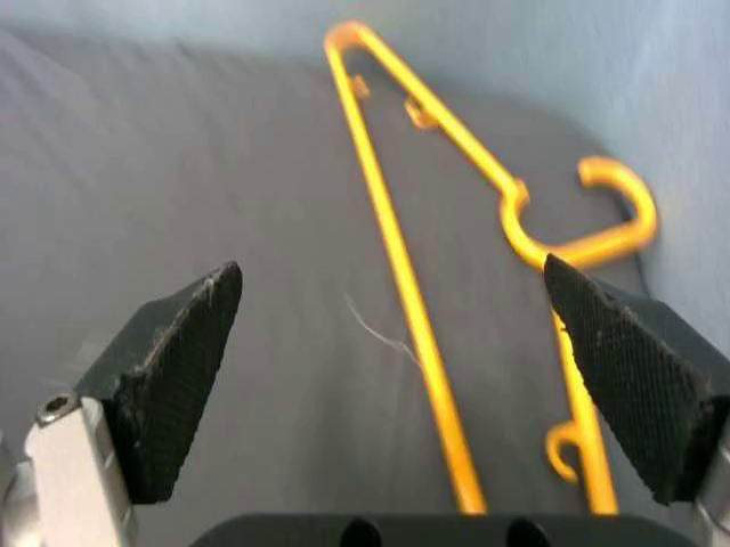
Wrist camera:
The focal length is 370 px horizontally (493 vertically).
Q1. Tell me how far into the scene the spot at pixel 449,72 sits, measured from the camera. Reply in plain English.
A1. The spot at pixel 449,72 lies at roughly 0.366 metres from the camera.

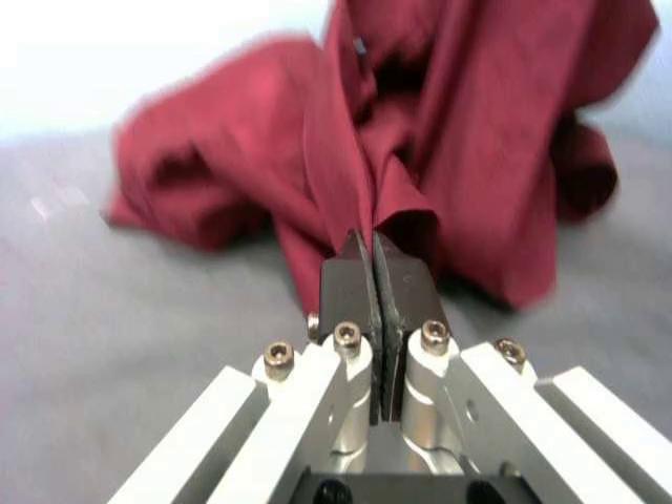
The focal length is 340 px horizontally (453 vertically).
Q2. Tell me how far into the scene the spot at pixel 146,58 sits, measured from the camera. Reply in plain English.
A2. The spot at pixel 146,58 lies at roughly 0.474 metres from the camera.

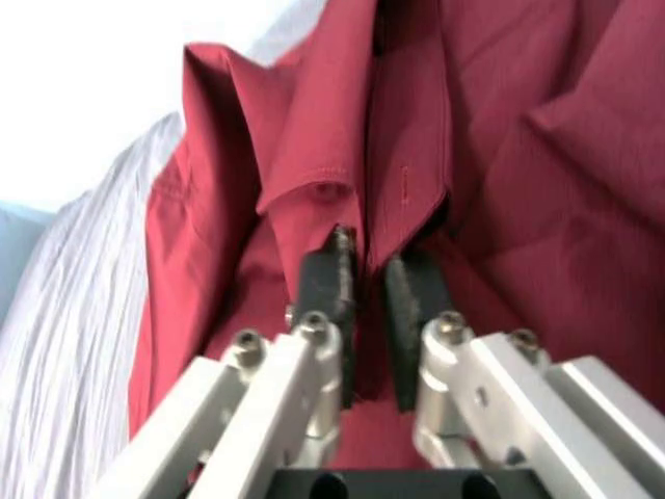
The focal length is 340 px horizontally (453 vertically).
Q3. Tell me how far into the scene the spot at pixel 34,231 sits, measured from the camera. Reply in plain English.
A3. The spot at pixel 34,231 lies at roughly 0.998 metres from the camera.

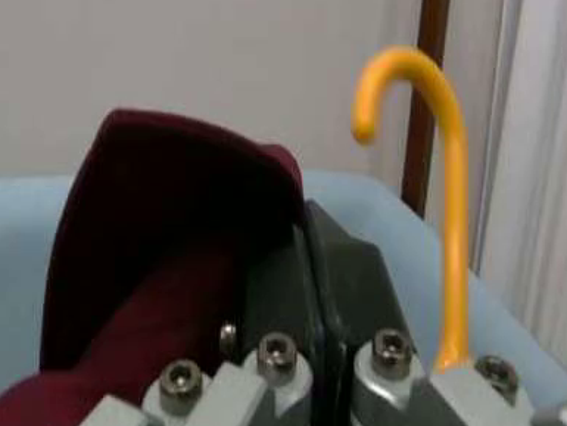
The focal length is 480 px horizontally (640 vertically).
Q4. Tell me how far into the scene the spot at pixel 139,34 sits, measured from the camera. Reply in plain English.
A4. The spot at pixel 139,34 lies at roughly 0.694 metres from the camera.

